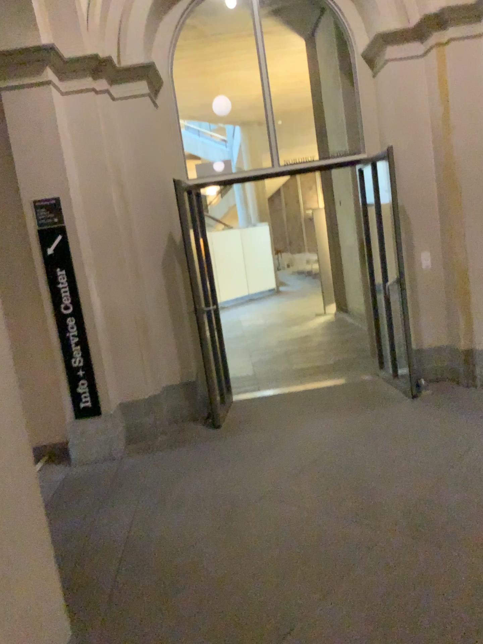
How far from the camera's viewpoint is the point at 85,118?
165 inches

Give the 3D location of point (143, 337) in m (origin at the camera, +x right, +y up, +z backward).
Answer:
(-0.83, -0.19, -4.59)

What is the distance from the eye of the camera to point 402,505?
3.04 m

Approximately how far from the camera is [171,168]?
4.94m

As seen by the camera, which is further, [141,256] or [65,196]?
[141,256]

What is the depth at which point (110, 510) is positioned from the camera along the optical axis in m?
3.46

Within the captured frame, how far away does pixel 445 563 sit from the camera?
8.14 feet

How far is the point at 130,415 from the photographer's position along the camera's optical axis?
460 cm

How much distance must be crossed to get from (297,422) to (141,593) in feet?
7.56

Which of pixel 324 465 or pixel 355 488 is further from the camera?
pixel 324 465

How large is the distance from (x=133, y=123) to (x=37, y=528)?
370 cm

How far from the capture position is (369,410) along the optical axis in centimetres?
470

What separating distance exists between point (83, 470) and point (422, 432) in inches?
103

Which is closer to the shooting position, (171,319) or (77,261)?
(77,261)

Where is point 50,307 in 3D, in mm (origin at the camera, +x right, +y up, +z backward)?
(-1536, 65, -4359)

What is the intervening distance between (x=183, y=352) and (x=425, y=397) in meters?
2.21

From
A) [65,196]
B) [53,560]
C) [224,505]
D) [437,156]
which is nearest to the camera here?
[53,560]

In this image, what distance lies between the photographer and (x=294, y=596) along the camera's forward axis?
7.82 ft

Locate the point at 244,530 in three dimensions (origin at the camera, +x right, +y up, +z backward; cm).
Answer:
(2, -119, -298)

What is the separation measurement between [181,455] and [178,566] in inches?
60.4

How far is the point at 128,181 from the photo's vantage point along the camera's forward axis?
4562mm

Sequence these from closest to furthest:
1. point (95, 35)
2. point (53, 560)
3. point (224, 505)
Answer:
point (53, 560), point (224, 505), point (95, 35)

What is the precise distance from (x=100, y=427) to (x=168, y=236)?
1798 millimetres
